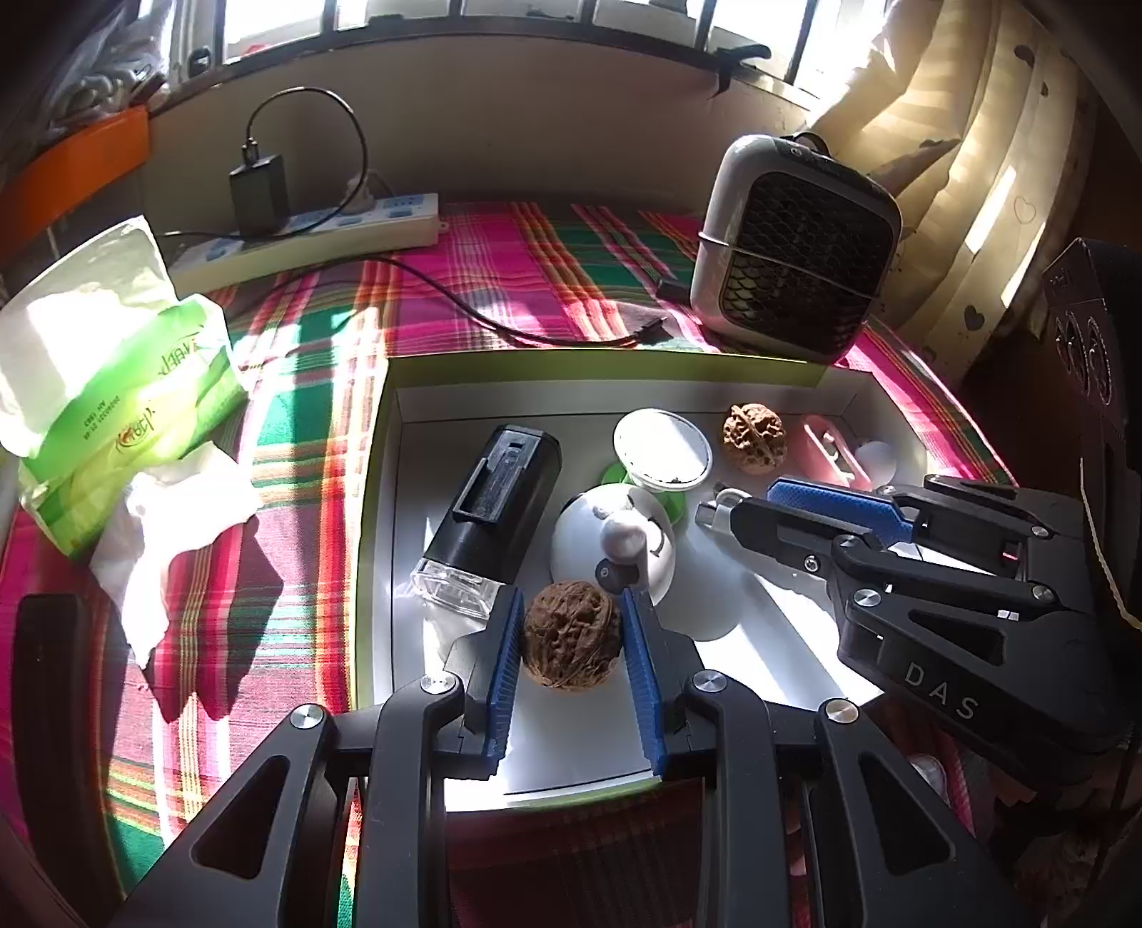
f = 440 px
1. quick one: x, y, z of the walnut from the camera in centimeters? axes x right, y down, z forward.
0.0, 3.7, 10.6
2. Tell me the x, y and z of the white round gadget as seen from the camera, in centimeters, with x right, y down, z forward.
1.3, 1.9, 12.8
